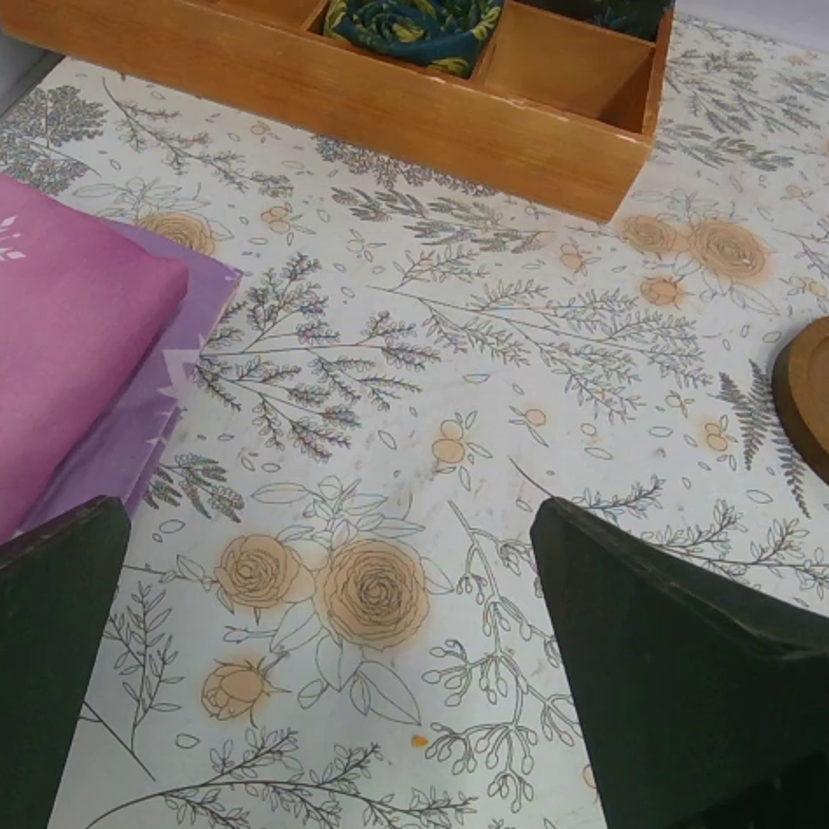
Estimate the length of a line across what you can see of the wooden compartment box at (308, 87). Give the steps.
Actual size ≈ 27.8 cm
Endpoints: (119, 70), (657, 119)
Apparent size = sqrt((657 - 119)^2 + (119 - 70)^2) = 540 px
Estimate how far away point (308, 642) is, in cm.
22.4
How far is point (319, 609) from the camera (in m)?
0.230
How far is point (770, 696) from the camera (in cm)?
7.0
